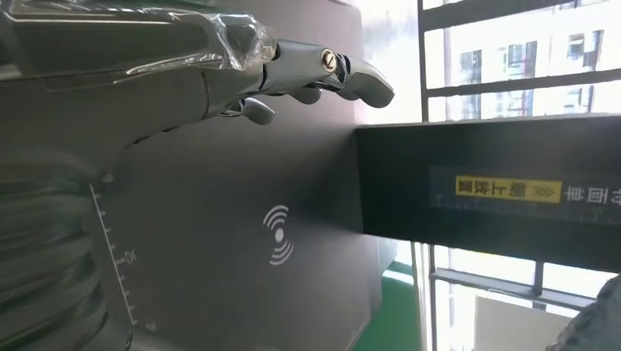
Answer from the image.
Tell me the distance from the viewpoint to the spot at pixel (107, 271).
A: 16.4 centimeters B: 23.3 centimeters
A
